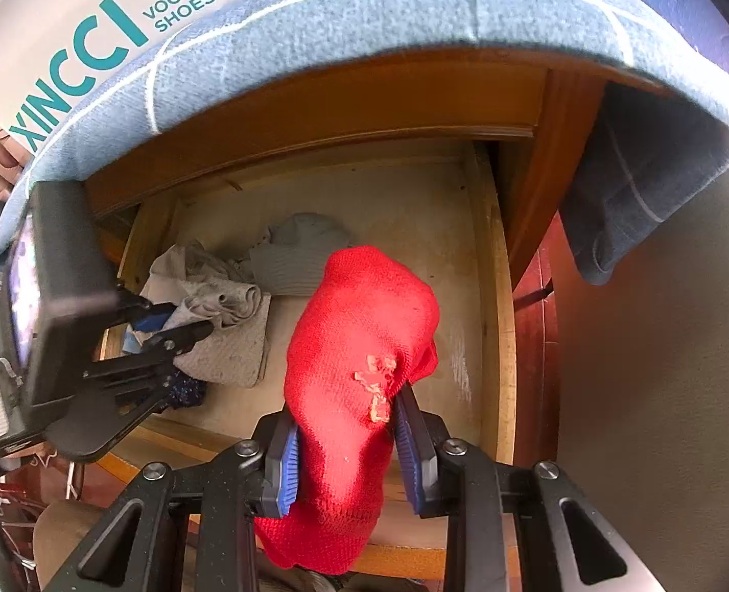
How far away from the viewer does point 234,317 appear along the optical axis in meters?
0.232

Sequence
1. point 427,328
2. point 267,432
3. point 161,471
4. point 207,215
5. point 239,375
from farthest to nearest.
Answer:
point 207,215 → point 239,375 → point 427,328 → point 267,432 → point 161,471

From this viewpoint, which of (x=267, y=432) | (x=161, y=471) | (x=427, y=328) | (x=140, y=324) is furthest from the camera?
(x=140, y=324)

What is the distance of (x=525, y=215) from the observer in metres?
0.183

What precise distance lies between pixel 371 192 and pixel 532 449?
434mm

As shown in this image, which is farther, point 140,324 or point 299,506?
point 140,324

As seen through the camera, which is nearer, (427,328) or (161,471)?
(161,471)

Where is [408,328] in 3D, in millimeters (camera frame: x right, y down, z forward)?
(17, 12, 119)

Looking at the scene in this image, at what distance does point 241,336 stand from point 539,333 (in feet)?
1.444

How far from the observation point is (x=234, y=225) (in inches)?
12.80

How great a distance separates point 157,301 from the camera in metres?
0.231

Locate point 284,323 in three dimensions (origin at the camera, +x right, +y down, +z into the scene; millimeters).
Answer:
(-71, 24, 272)

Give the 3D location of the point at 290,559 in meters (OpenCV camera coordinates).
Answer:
(-0.027, 0.098, 0.085)

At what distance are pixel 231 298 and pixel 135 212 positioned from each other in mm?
206

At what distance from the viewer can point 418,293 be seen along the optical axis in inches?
4.96

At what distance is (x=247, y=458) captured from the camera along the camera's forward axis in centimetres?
7.2

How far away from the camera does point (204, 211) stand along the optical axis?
0.344 meters

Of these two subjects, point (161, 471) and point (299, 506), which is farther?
point (299, 506)

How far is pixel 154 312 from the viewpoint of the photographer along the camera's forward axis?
0.195 metres

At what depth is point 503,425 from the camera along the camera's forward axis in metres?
0.147

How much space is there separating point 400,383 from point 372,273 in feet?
0.145

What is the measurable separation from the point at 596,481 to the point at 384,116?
34.3 centimetres

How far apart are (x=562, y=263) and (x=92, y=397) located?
0.466 metres
